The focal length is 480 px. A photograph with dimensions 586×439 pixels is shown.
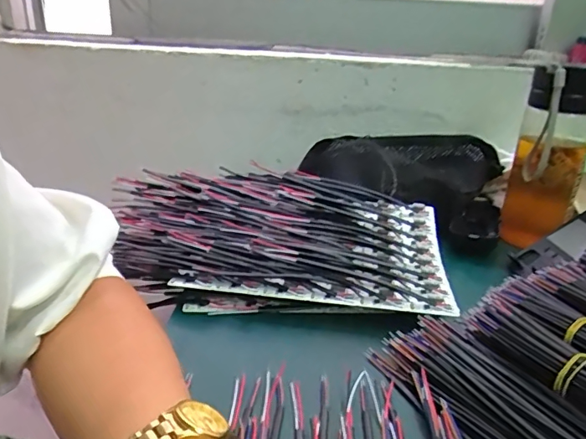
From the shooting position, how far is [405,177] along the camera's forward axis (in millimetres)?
613

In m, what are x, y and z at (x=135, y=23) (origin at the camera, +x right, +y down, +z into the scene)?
(-0.255, -0.316, 0.775)

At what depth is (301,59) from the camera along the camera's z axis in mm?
702

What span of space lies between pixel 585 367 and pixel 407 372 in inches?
4.26

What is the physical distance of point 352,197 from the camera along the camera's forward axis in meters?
0.560

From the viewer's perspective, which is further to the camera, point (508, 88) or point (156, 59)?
point (156, 59)

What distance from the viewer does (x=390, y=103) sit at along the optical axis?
0.703m

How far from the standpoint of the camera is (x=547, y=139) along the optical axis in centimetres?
53.2

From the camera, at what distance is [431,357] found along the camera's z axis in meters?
0.336

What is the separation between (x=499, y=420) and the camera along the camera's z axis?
286 millimetres

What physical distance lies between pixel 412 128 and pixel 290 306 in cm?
41.5

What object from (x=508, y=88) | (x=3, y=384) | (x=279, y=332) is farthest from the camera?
(x=508, y=88)

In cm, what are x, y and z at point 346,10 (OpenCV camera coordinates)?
(8.0, -31.0, 71.1)

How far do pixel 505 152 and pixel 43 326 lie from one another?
0.553m

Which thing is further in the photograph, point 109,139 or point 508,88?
point 109,139

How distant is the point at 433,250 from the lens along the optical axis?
0.493 metres

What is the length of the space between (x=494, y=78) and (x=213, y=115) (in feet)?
1.253

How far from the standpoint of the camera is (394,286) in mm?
402

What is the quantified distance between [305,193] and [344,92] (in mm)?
210

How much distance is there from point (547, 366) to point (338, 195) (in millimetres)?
300

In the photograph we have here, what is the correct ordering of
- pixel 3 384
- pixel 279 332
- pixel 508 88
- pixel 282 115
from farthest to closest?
1. pixel 282 115
2. pixel 508 88
3. pixel 279 332
4. pixel 3 384

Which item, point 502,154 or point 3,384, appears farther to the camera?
point 502,154

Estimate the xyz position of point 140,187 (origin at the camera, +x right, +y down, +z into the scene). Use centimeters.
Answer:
(-18.8, -4.0, 59.0)
